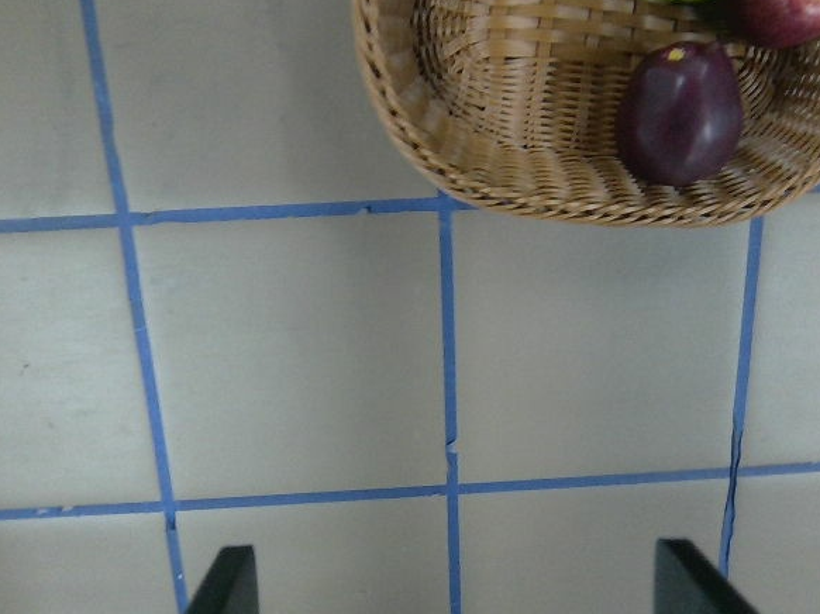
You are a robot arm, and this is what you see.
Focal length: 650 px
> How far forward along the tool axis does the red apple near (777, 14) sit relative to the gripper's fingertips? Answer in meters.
0.256 meters
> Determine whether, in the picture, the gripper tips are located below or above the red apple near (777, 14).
below
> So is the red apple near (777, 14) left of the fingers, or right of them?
right
